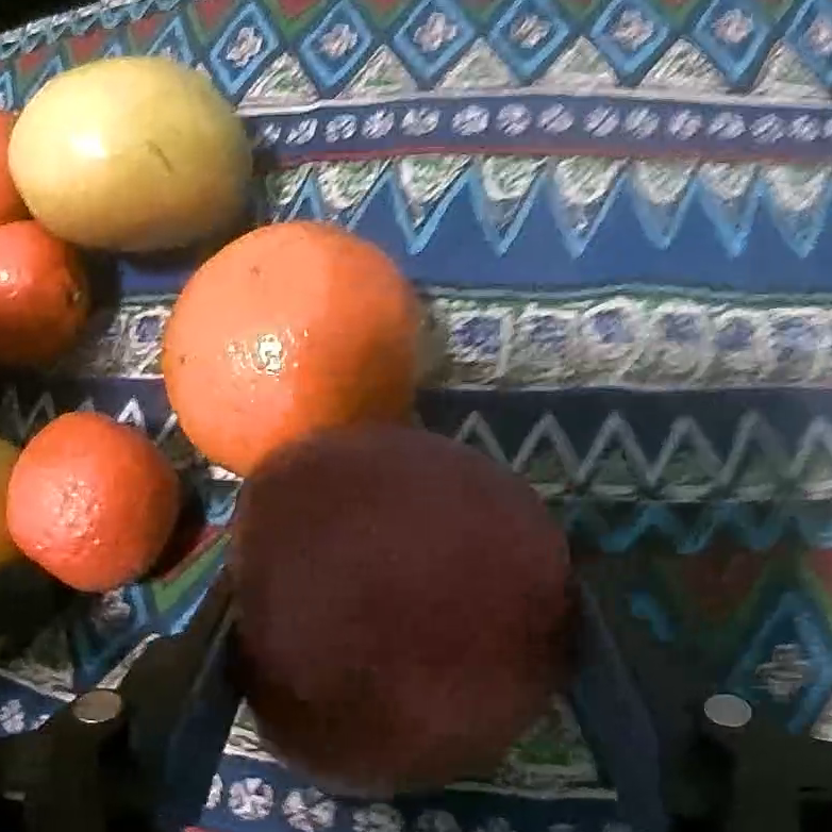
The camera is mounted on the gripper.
(1) The small orange at (21, 284) lands on which side, left or right, if the image is flipped side-to-side?
Options: right | left
Solution: right
(2) Someone behind the camera has a finger on the small orange at (21, 284). Should I tell them to slide it right or left to reach the dark red apple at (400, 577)?
Options: left | right
Solution: right
(3) With scissors working up from the picture's bottom, which of the dark red apple or the small orange at (21, 284) do they reach first?
Options: the small orange | the dark red apple
Solution: the dark red apple
(4) If the small orange at (21, 284) and the dark red apple were lined up directly in front of the lens without changing how far each is from it, which would stay fully visible, the dark red apple or the small orange at (21, 284)?
Options: the small orange | the dark red apple
Solution: the dark red apple
